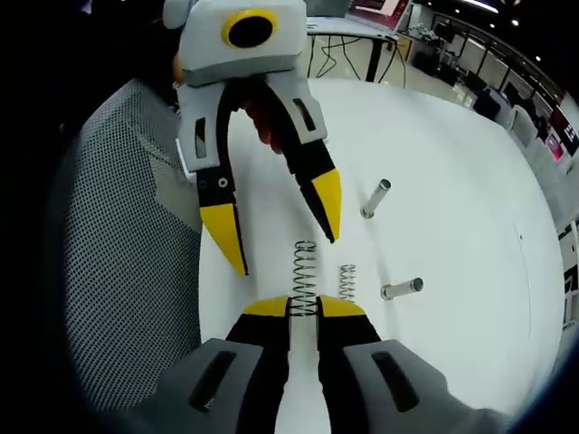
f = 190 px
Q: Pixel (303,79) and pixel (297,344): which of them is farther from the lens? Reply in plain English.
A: Between pixel (303,79) and pixel (297,344), the greater distance from the camera belongs to pixel (297,344).
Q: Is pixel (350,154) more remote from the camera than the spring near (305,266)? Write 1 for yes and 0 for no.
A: 1
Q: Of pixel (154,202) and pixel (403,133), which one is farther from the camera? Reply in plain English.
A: Between pixel (403,133) and pixel (154,202), the one lying at greater depth is pixel (403,133).
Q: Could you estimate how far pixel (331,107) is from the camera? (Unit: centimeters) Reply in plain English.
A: From where the picture was taken, pixel (331,107) is about 32.8 centimetres away.
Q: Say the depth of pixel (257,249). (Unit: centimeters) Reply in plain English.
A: Looking through the camera, pixel (257,249) is about 19.7 centimetres away.
